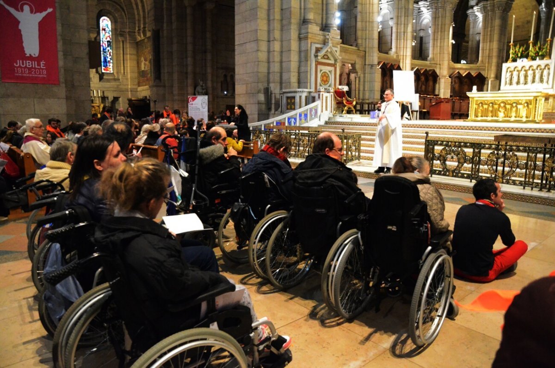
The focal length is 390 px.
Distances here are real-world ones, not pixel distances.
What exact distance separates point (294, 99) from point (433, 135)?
547 centimetres

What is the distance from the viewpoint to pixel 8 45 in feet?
32.6

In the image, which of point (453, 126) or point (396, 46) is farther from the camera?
point (396, 46)

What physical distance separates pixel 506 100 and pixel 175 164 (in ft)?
39.6

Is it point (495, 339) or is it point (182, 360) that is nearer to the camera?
point (182, 360)

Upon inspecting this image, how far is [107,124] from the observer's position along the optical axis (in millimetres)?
5488

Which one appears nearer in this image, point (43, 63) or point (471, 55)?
point (43, 63)

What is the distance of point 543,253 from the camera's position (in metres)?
4.44

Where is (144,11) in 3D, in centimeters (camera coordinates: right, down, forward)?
(-953, -1232, 2806)

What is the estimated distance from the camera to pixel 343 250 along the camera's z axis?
300 centimetres

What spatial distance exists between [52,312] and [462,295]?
325 cm

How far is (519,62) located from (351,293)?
1406 centimetres

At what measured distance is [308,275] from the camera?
3.99 m

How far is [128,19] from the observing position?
2892 centimetres

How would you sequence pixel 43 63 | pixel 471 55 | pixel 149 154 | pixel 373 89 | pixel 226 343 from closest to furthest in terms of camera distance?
pixel 226 343 < pixel 149 154 < pixel 43 63 < pixel 373 89 < pixel 471 55

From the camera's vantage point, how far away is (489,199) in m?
3.60

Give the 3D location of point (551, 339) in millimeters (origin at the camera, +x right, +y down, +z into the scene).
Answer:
(555, 316, 797)

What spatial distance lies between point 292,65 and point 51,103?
836cm

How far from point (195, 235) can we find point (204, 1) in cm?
2311

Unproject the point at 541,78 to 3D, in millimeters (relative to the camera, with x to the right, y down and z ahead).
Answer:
(8993, -3572, 13367)

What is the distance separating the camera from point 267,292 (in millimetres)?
3602

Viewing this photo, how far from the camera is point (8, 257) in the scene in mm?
4387

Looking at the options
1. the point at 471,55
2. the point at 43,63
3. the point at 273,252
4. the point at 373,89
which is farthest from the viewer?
the point at 471,55
